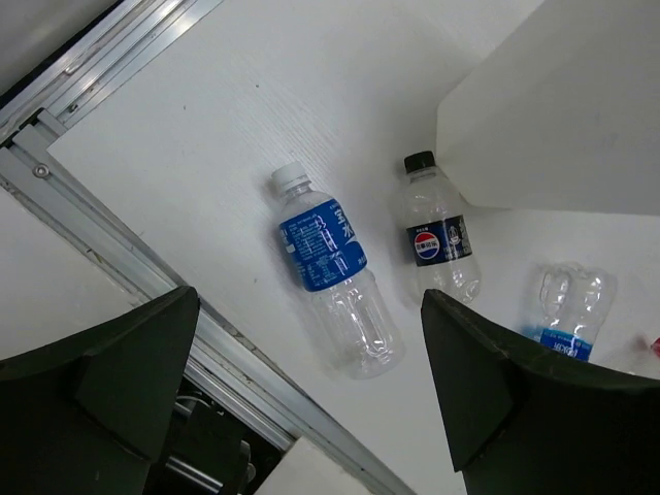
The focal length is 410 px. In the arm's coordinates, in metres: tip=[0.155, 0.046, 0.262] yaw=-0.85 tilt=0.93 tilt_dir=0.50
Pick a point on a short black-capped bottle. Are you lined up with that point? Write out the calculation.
Short black-capped bottle: at (438, 237)
Going straight down, the gripper lands at: (245, 272)
Offset right in the image ≈ 0.177 m
Offset up in the image ≈ 0.033 m
Image right, in the arm's axes = (cos(yaw), sin(yaw)) = (cos(-0.85), sin(-0.85)) = (0.660, -0.751)
Image up, in the arm's axes = (-sin(yaw), cos(yaw)) = (0.751, 0.660)
Move = offset right × image right + offset up × image up = 0.177 × (0.660, -0.751) + 0.033 × (0.751, 0.660) = (0.142, -0.111) m
New position = tip + move = (0.155, 0.046) + (0.142, -0.111) = (0.297, -0.065) m
Length of the move = √(0.142² + (-0.111)²) = 0.180 m
Lined up (within 0.02 m)? 0.180 ≥ 0.02, so no
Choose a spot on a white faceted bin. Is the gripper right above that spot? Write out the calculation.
White faceted bin: at (557, 103)
Going straight down, the gripper lands at: (245, 272)
Offset right in the image ≈ 0.183 m
Offset up in the image ≈ 0.116 m
Image right, in the arm's axes = (cos(yaw), sin(yaw)) = (cos(-0.85), sin(-0.85)) = (0.660, -0.751)
Image up, in the arm's axes = (-sin(yaw), cos(yaw)) = (0.751, 0.660)
Move = offset right × image right + offset up × image up = 0.183 × (0.660, -0.751) + 0.116 × (0.751, 0.660) = (0.208, -0.061) m
New position = tip + move = (0.155, 0.046) + (0.208, -0.061) = (0.363, -0.015) m
Length of the move = √(0.208² + (-0.061)²) = 0.217 m
Lined up (within 0.02 m)? 0.217 ≥ 0.02, so no
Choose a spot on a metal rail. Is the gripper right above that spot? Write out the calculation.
Metal rail: at (113, 258)
Going straight down, the gripper lands at: (245, 272)
Offset right in the image ≈ -0.120 m
Offset up in the image ≈ 0.013 m
Image right, in the arm's axes = (cos(yaw), sin(yaw)) = (cos(-0.85), sin(-0.85)) = (0.660, -0.751)
Image up, in the arm's axes = (-sin(yaw), cos(yaw)) = (0.751, 0.660)
Move = offset right × image right + offset up × image up = -0.120 × (0.660, -0.751) + 0.013 × (0.751, 0.660) = (-0.069, 0.099) m
New position = tip + move = (0.155, 0.046) + (-0.069, 0.099) = (0.086, 0.145) m
Length of the move = √((-0.069)² + 0.099²) = 0.121 m
Lined up (within 0.02 m)? 0.121 ≥ 0.02, so no
